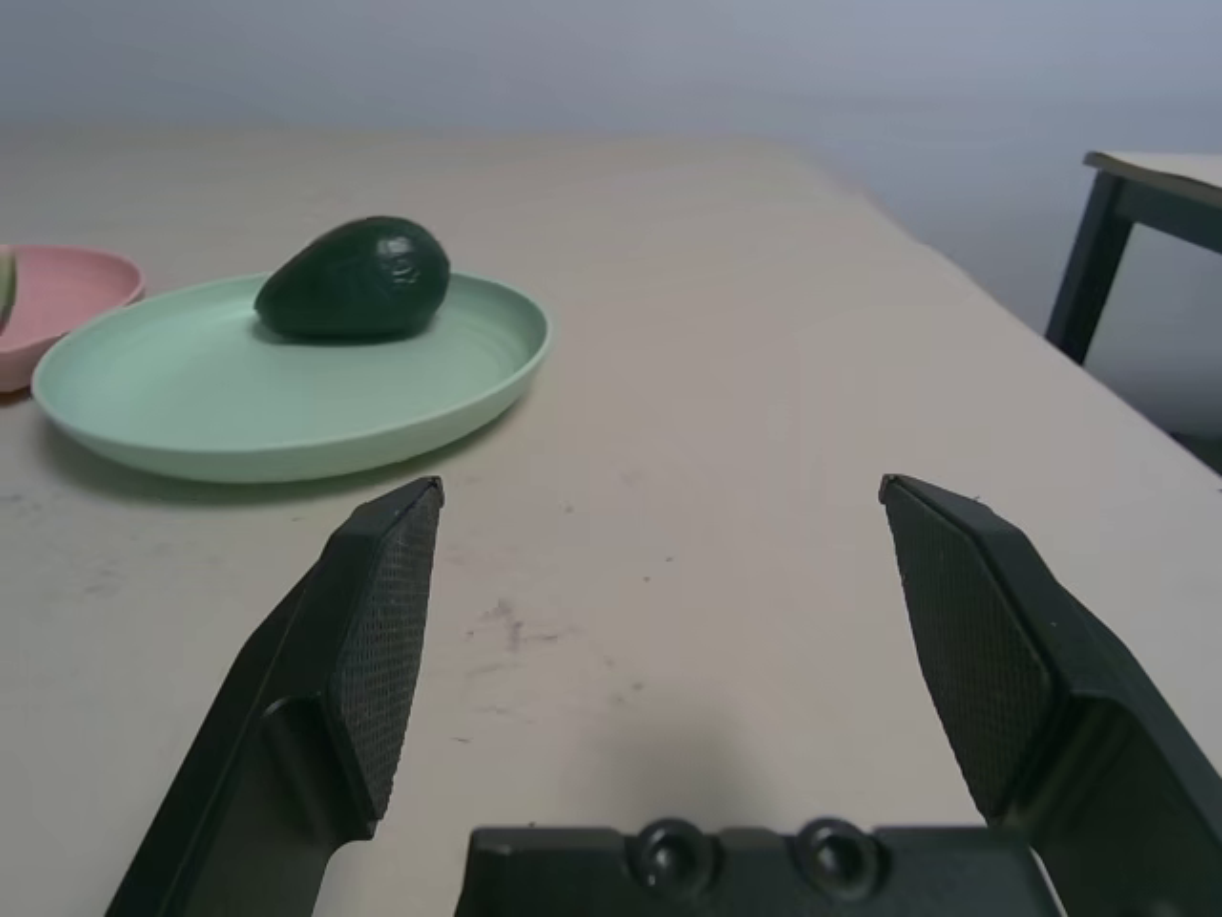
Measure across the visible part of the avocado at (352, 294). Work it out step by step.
Physical span ~ 5.4 cm
Edge pixels: (348, 222), (356, 342)
Span in the image = sqrt((356 - 348)**2 + (342 - 222)**2) = 120 px
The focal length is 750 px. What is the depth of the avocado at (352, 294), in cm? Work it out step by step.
Depth = focal length * physical span / span in the image = 750 * 5.4 / 120 = 33.8 cm
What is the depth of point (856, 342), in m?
0.382
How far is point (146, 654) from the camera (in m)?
0.196
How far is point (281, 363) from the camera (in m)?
0.335
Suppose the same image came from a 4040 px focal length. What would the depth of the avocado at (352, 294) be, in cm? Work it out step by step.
Depth = focal length * physical span / span in the image = 4040 * 5.4 / 120 = 181.8 cm
